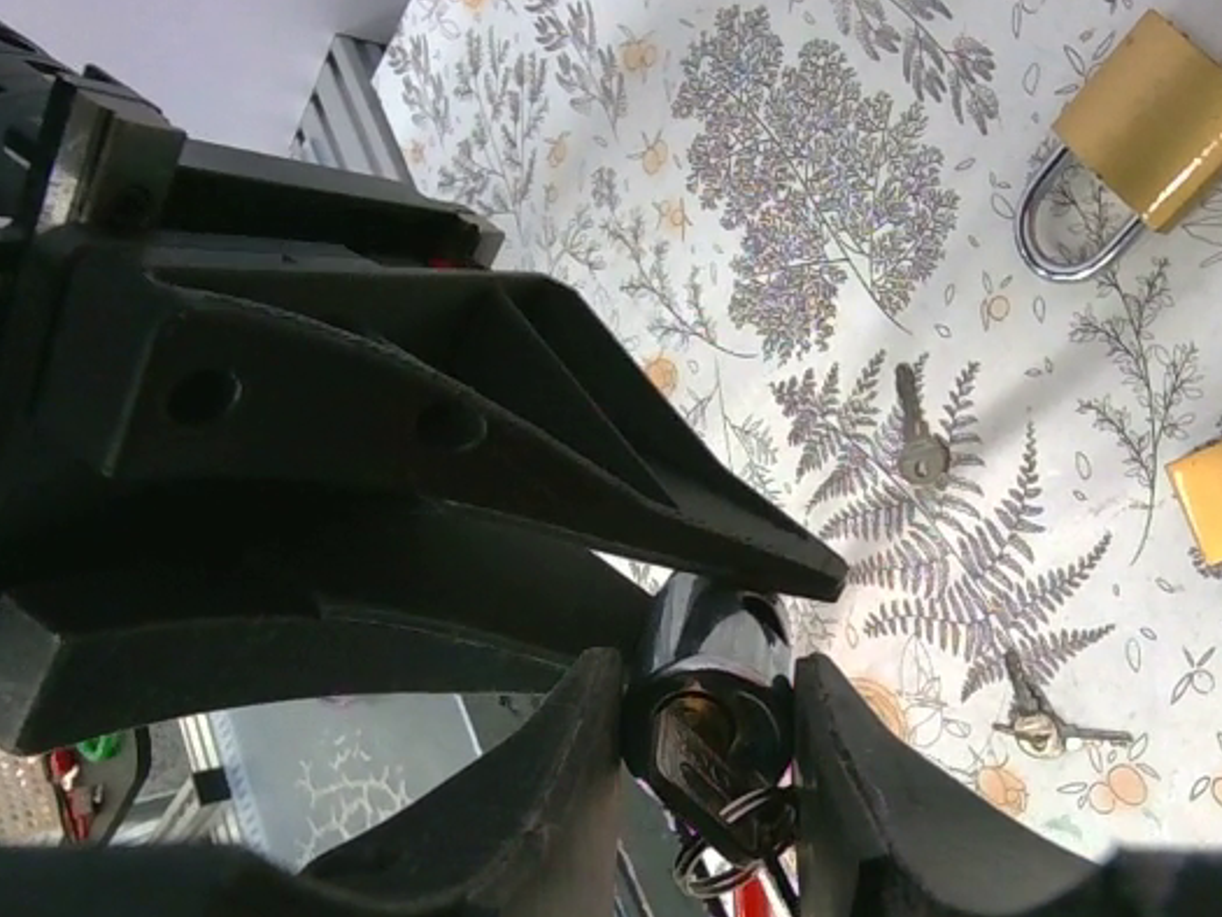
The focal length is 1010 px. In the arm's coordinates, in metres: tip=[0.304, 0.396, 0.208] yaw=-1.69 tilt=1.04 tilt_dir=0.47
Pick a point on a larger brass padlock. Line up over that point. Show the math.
Larger brass padlock: at (1162, 119)
Going straight down, the gripper lands at: (1192, 565)
Offset right in the image: about -0.005 m
Offset up in the image: about 0.123 m
Image right, in the arm's axes = (cos(yaw), sin(yaw)) = (cos(-1.69), sin(-1.69)) = (-0.119, -0.993)
Image up, in the arm's axes = (-sin(yaw), cos(yaw)) = (0.993, -0.119)
Move = offset right * image right + offset up * image up = -0.005 * (-0.119, -0.993) + 0.123 * (0.993, -0.119) = (0.123, -0.010) m
Target = tip + move = (0.304, 0.396) + (0.123, -0.010) = (0.427, 0.386) m
Length of the move = sqrt(0.123^2 + (-0.010)^2) = 0.123 m
Lined up already (within 0.02 m)? 0.123 >= 0.02, so no
